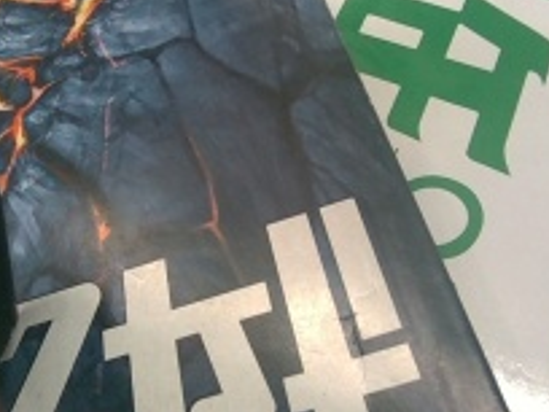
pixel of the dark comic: column 84, row 127
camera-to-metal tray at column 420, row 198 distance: not in frame
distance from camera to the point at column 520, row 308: 8.6 cm
